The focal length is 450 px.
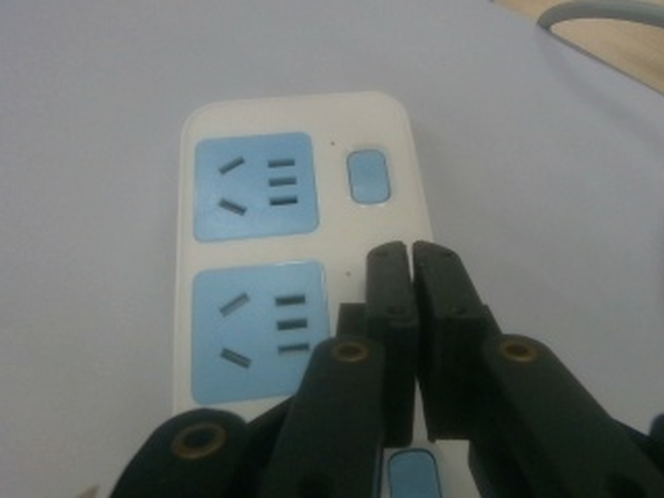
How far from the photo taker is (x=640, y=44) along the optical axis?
0.204 meters

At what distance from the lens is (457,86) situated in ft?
0.601

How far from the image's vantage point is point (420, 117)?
0.581 feet

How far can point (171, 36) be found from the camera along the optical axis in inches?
7.70

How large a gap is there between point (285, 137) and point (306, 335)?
0.200ft

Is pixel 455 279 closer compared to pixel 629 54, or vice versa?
pixel 455 279

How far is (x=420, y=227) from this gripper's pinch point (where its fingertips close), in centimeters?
2.2

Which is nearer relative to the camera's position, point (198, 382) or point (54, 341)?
point (198, 382)

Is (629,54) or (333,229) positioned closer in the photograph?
(333,229)

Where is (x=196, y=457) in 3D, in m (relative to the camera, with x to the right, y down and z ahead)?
(-0.016, 0.024, 0.054)

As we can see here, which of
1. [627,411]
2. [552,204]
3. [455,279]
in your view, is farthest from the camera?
[552,204]

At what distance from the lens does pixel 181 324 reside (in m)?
0.117

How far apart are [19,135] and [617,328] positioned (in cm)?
22.5

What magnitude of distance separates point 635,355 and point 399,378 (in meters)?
0.109

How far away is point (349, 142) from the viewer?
5.44 inches

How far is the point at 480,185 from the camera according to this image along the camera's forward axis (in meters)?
0.164

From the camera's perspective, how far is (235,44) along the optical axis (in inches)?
7.60

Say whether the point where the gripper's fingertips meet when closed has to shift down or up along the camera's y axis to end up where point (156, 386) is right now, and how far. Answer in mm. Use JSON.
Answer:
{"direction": "down", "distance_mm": 35}

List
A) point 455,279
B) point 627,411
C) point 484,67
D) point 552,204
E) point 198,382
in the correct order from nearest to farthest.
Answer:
point 455,279
point 198,382
point 627,411
point 552,204
point 484,67

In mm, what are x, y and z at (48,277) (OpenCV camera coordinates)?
(-92, 9, 155)

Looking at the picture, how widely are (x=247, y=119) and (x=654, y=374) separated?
6.02 inches

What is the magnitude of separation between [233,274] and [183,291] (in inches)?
0.52

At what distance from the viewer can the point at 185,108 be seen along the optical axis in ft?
0.592

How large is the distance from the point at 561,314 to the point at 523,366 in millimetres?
95

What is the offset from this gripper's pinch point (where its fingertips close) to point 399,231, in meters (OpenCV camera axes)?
(0.001, -0.011, 0.015)

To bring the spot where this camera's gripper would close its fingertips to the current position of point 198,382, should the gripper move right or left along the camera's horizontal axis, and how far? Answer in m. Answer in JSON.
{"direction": "left", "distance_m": 0.050}

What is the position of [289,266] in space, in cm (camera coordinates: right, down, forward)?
(-1.1, 0.5, 12.2)
